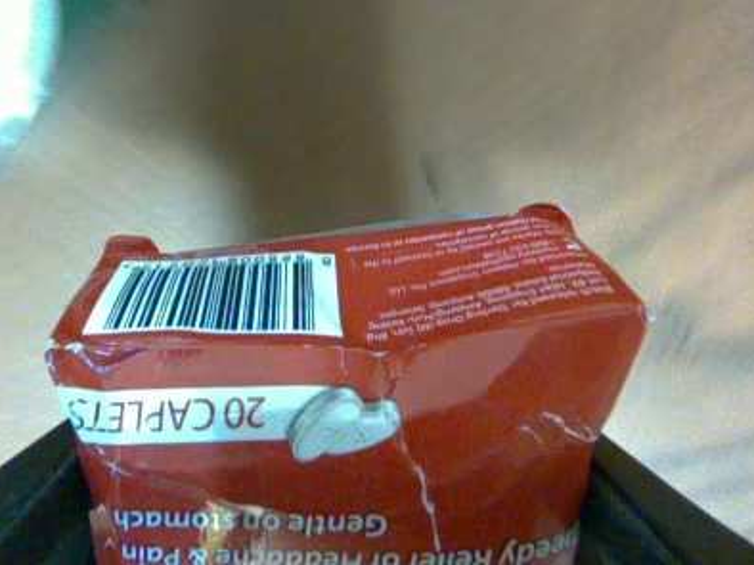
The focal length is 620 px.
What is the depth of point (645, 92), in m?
0.158
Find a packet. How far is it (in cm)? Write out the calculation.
Location: (337, 391)
Opposite edges: (58, 384), (620, 384)
Span in pixels = 620 - 58 = 562 px
True span ~ 6.1 cm
Distance from the camera = focal length * true span / span in pixels = 620 * 6.1 / 562 = 6.7 cm
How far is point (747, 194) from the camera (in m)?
0.164
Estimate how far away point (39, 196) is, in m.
0.157
